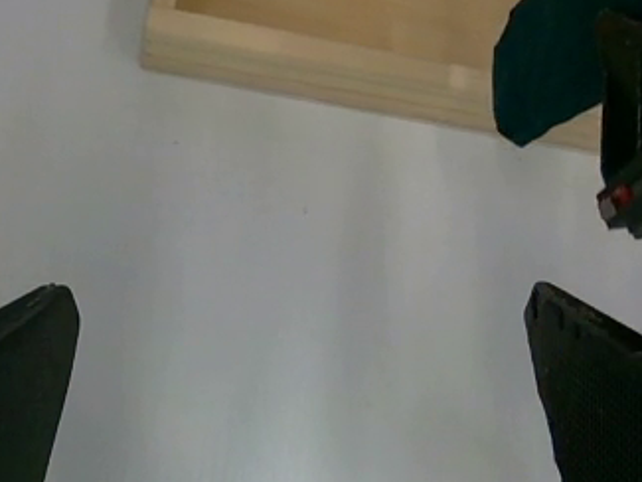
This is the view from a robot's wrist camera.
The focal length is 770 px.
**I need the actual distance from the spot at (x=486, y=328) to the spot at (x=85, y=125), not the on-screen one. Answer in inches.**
around 10.5 inches

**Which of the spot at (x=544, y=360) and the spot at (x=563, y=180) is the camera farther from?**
the spot at (x=563, y=180)

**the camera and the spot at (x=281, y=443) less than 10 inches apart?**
no

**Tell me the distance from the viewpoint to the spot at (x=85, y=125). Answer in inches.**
around 17.3 inches

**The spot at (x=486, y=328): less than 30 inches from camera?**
yes

